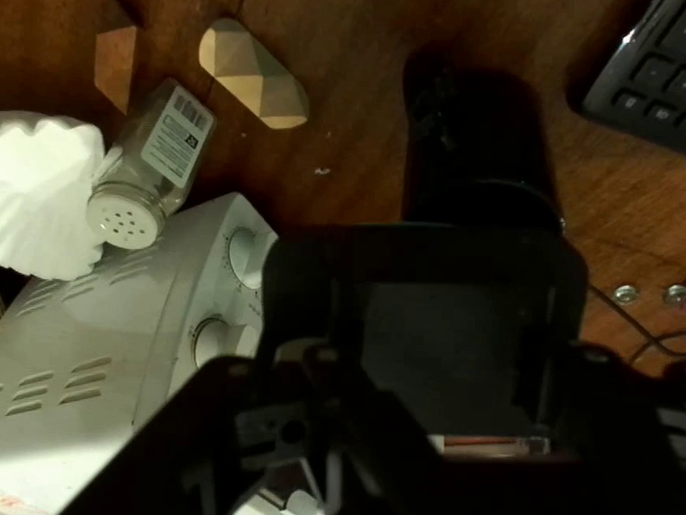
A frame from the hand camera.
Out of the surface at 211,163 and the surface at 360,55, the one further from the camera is the surface at 211,163.
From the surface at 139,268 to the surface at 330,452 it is 11.9 in.
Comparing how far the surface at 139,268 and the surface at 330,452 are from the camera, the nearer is the surface at 330,452.
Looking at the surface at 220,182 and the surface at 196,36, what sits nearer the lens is the surface at 196,36.
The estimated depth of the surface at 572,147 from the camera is 14.4 in.
